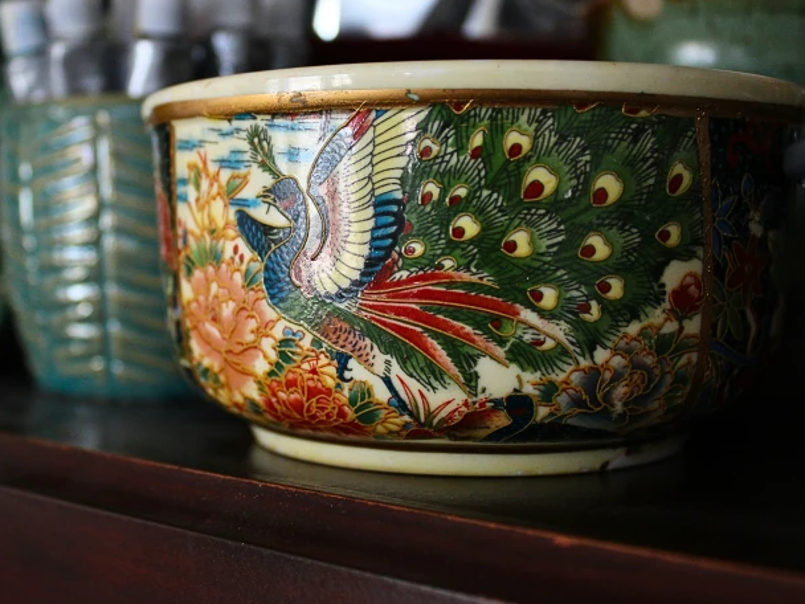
How long does the bowl foot measure from end to end?
Answer:
about 94 mm
how far the white bottle cap at <74, 5> from the clear plastic bottle at <76, 35>
Answer:
about 9 mm
Along the viewing direction, how far away is the white bottle cap at <74, 5>?
Answer:
about 441 mm
please estimate depth for the bowl foot
Answer:
about 348 mm
